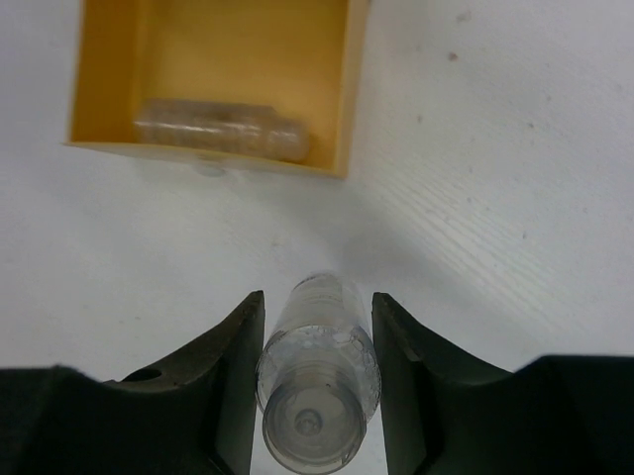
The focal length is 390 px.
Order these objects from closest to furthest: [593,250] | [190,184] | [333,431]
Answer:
[333,431] < [593,250] < [190,184]

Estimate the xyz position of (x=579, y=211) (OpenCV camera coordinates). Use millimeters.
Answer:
(168, -19, 251)

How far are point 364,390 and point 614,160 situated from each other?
24.1 centimetres

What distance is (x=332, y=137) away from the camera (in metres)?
0.281

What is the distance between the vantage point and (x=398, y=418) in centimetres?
9.6

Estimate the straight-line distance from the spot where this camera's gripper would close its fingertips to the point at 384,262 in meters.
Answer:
0.136

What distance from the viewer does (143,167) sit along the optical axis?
1.020ft

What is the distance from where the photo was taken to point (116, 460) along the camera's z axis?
0.048 m

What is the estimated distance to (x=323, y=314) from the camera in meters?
0.131

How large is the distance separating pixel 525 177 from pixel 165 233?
0.267m

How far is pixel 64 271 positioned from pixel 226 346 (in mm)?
306

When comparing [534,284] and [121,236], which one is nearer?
[534,284]

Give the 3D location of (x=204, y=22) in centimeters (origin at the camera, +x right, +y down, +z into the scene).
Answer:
(-9.1, -16.8, 29.8)

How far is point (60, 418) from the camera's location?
3.8 cm

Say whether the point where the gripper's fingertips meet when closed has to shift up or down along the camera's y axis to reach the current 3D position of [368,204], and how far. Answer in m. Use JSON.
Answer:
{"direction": "up", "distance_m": 0.049}

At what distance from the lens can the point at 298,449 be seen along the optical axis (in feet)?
0.327

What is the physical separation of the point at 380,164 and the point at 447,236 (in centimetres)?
6.8

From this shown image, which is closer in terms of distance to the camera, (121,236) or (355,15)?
(355,15)

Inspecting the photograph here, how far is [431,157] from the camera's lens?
269mm

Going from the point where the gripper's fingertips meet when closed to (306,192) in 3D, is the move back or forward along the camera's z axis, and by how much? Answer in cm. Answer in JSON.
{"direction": "forward", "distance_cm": 13.8}

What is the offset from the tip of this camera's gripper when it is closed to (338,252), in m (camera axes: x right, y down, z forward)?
(0.014, -0.014, 0.134)

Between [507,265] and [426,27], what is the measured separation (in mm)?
173

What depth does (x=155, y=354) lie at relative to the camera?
1.026ft

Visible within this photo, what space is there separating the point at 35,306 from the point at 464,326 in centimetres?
35.3

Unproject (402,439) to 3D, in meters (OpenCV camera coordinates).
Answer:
(0.019, 0.047, 0.091)

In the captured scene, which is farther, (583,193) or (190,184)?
(190,184)

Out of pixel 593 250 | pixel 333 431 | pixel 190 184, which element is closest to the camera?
pixel 333 431
